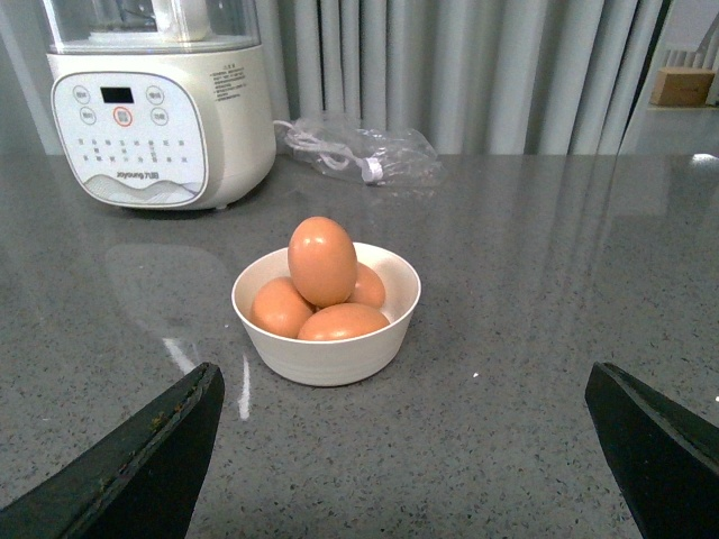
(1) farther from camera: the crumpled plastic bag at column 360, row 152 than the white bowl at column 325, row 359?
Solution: yes
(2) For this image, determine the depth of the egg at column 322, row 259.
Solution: The depth is 26.3 cm.
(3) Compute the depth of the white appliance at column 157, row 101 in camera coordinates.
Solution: 41.1 cm.
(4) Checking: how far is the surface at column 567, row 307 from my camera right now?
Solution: The surface at column 567, row 307 sits about 34.3 cm away.
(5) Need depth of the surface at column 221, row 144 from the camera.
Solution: I'd estimate 45.2 cm.
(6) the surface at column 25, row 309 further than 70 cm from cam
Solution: no
